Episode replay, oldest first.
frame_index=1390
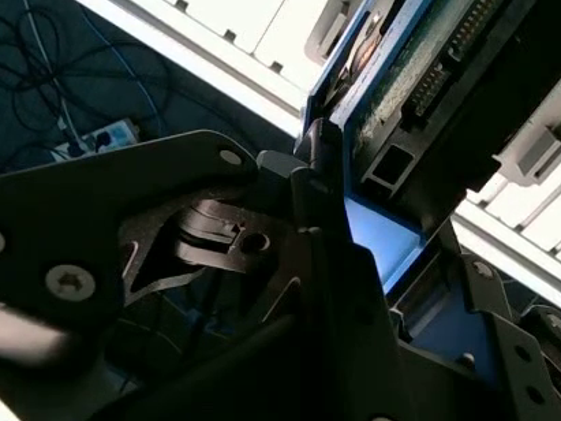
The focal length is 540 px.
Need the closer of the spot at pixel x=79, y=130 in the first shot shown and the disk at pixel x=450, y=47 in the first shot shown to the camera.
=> Should be the disk at pixel x=450, y=47 in the first shot shown.
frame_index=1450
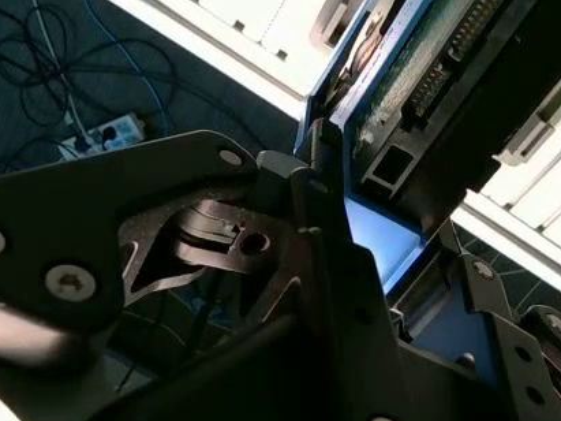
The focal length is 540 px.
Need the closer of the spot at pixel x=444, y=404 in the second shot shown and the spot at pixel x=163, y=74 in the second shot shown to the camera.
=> The spot at pixel x=444, y=404 in the second shot shown is the nearer one.
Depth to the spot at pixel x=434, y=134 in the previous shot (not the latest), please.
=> About 125 mm from the camera.
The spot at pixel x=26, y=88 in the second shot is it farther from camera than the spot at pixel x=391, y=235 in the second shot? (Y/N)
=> Y
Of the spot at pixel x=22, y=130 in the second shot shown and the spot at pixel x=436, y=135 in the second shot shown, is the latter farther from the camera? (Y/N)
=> N
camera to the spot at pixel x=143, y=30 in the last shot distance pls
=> Depth: 1280 mm.
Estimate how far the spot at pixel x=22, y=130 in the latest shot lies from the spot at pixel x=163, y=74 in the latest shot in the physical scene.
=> 419 mm
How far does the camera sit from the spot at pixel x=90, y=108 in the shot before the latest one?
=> Around 1351 mm.
